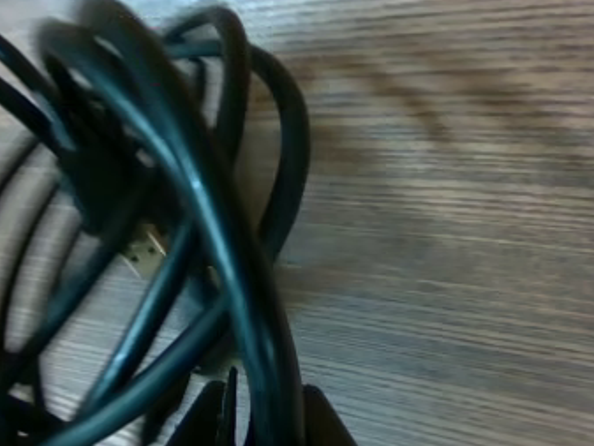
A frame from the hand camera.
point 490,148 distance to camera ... 0.160 m
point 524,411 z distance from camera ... 0.175 m
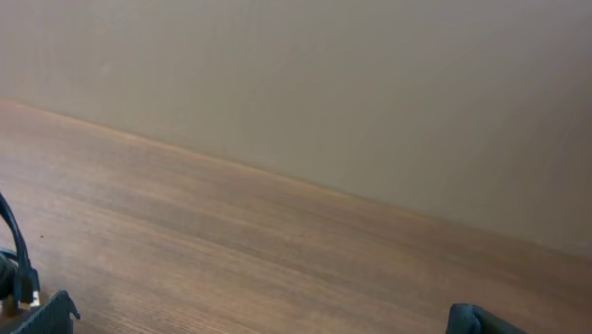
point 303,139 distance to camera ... 0.621 m
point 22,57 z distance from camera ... 0.662 m
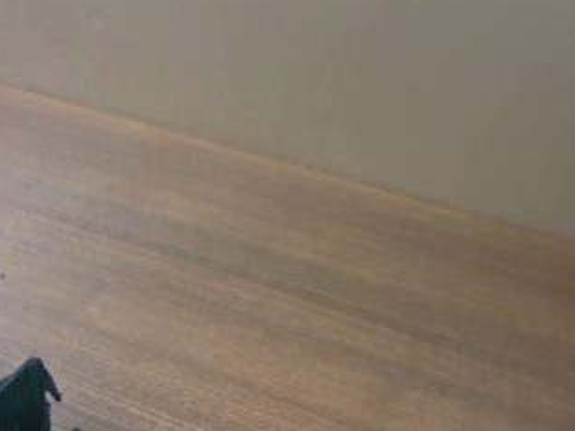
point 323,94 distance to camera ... 0.618 m
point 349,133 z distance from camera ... 0.625 m
